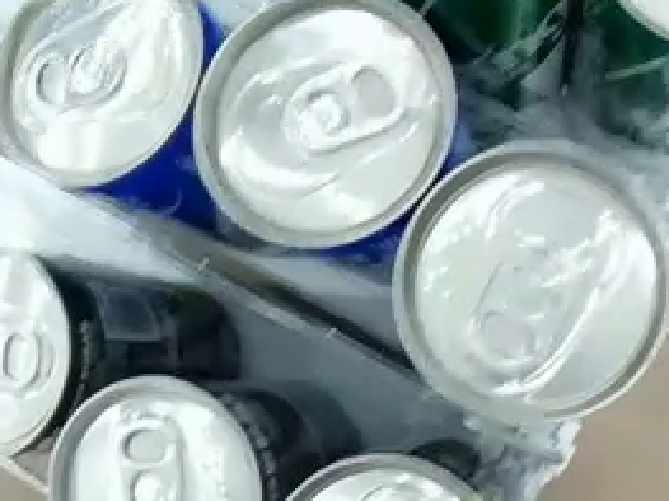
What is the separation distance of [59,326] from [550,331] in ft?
0.363

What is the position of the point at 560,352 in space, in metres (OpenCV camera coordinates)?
(0.041, 0.018, 0.163)

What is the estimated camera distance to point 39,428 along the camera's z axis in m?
0.201

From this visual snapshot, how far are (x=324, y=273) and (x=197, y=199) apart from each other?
0.102 meters

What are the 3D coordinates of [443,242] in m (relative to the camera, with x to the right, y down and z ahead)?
(0.020, -0.002, 0.168)

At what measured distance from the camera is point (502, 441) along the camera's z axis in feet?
0.966

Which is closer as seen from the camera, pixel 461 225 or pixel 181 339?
pixel 461 225

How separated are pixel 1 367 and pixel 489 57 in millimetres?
139

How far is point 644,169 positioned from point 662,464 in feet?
0.329

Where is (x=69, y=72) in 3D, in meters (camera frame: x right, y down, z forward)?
(-0.058, -0.040, 0.193)

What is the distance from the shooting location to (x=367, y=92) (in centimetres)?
17.6

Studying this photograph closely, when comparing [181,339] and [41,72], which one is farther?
[181,339]

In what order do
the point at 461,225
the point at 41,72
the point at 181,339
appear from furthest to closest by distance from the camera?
the point at 181,339
the point at 41,72
the point at 461,225

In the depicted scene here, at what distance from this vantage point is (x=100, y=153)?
190mm

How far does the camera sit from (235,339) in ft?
1.032

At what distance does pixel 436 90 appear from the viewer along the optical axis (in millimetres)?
173

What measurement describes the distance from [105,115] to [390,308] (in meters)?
0.138

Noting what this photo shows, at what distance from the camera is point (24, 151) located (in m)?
0.194

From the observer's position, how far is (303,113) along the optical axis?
17.8 cm

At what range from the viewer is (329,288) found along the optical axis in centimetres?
30.9

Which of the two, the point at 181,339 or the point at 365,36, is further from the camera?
the point at 181,339

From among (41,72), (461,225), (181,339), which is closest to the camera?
(461,225)

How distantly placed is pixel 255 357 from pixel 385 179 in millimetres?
156
